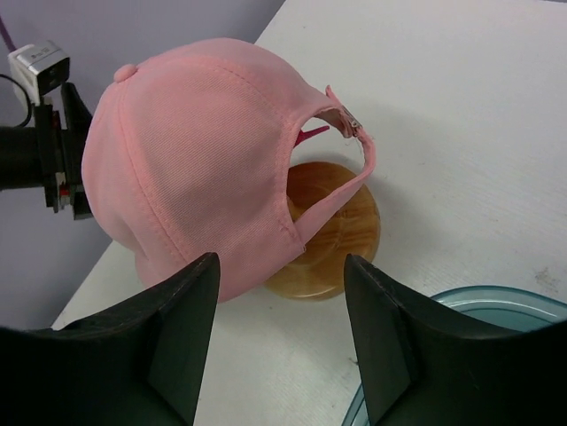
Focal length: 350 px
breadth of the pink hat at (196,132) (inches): 6.3
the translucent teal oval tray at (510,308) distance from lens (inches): 8.3
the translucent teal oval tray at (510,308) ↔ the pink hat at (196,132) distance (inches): 8.4
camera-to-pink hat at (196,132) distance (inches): 7.5
